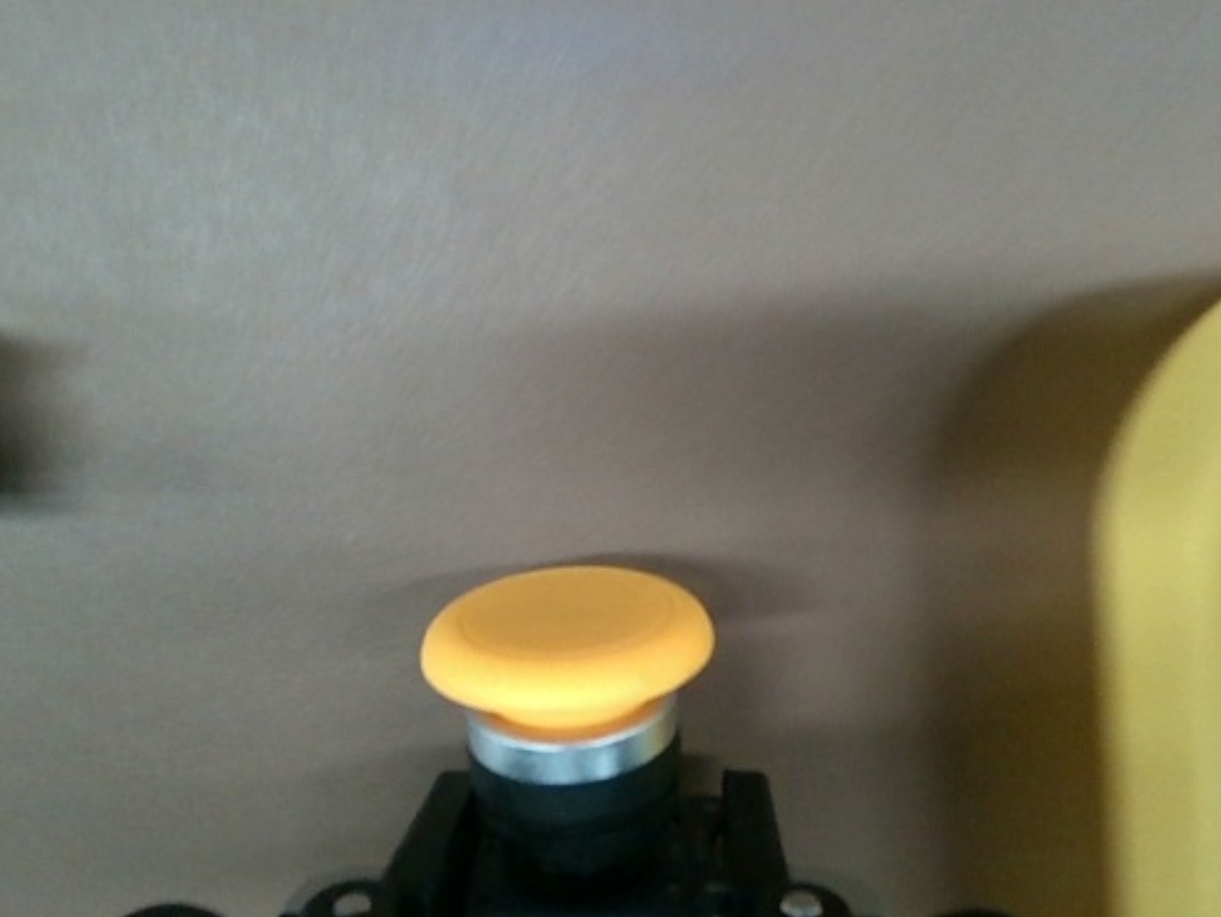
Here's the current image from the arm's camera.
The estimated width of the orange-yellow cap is 1.6 inches.
